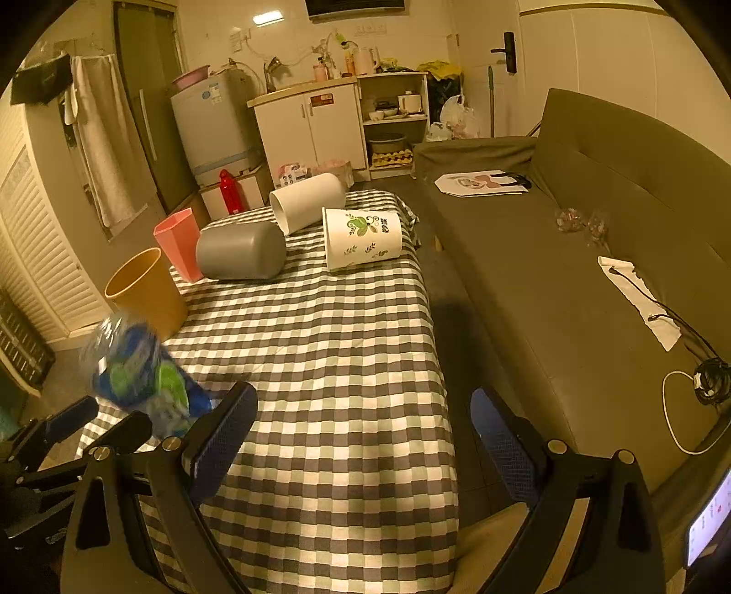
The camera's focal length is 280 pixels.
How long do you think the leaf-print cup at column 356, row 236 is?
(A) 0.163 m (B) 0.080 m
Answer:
(B)
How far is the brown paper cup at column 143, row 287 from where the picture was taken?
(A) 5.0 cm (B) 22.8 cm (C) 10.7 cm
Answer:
(B)
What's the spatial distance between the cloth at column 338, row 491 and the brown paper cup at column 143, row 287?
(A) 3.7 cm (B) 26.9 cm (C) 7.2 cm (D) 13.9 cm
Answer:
(B)
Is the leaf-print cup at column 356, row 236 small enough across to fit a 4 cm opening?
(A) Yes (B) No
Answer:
(B)
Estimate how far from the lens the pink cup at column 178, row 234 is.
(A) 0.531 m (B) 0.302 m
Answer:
(B)
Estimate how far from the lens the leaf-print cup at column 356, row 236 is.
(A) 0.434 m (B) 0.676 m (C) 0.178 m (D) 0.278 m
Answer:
(D)
